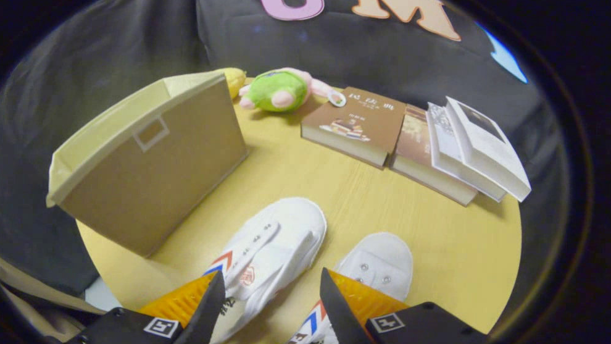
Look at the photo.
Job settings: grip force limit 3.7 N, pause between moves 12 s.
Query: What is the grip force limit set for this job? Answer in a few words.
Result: 3.7 N
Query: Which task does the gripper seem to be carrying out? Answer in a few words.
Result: Handling or arranging white shoes
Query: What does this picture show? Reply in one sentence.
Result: A two-fingered gripper reaches over a round yellow table holding a pair of white shoes, a brown fabric-like storage box, some books and colourful soft toys.
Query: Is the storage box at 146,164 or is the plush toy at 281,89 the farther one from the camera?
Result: My answer is the plush toy.
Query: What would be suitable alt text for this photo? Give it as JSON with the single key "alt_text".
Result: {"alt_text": "Gripper view of white shoes, a storage box, books and soft toys on a round yellow table"}
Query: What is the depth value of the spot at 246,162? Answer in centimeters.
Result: Maybe 35.0 centimeters.
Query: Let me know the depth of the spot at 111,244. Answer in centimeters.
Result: I'd say 20.2 centimeters.
